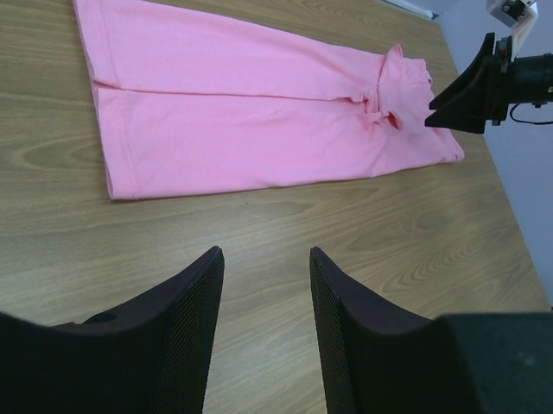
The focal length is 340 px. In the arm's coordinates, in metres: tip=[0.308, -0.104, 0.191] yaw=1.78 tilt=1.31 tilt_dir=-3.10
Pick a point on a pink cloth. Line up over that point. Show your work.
Pink cloth: pixel (216, 103)
Spot straight below the gripper: (161, 295)
Error right in the picture ≈ 0.033 m
Error up in the picture ≈ 0.214 m
Picture right, in the arm's axes = (cos(yaw), sin(yaw)) = (cos(1.78), sin(1.78)) = (-0.208, 0.978)
Picture up, in the arm's axes = (-sin(yaw), cos(yaw)) = (-0.978, -0.208)
Move = error right × picture right + error up × picture up = 0.033 × (-0.208, 0.978) + 0.214 × (-0.978, -0.208) = (-0.216, -0.012) m
New position = tip + move = (0.308, -0.104) + (-0.216, -0.012) = (0.092, -0.116) m
Length of the move = √((-0.216)² + (-0.012)²) = 0.216 m
Lined up to begin with (within 0.02 m)? 0.216 ≥ 0.02, so no
